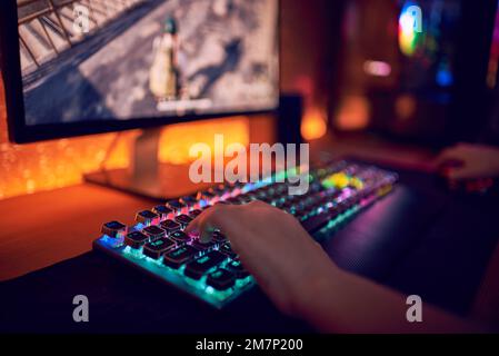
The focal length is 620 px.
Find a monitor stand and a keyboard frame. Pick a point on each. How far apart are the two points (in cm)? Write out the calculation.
Monitor stand: pixel (148, 172), depth ≈ 90.3 cm
Keyboard frame: pixel (248, 280), depth ≈ 57.2 cm
Gap in the image plane ≈ 17.8 cm
Depth gap = 90.3 − 57.2 = 33.1 cm
Total distance = √(gap in the image plane² + depth gap²) = √(17.8² + 33.1²) = 37.6 cm
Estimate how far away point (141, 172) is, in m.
0.904
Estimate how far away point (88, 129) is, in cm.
77.8
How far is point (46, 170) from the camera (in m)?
0.927
